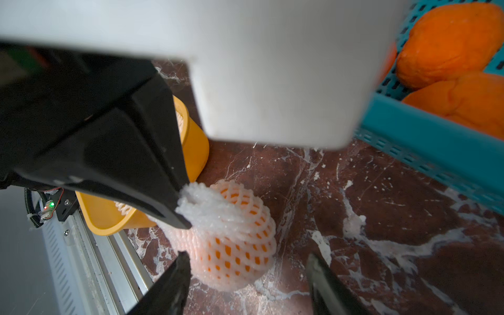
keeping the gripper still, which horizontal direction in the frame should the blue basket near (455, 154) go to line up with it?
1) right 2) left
2
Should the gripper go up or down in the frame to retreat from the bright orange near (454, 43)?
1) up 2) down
2
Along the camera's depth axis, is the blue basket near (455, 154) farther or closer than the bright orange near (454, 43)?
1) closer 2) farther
1
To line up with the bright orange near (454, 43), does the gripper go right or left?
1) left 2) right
2
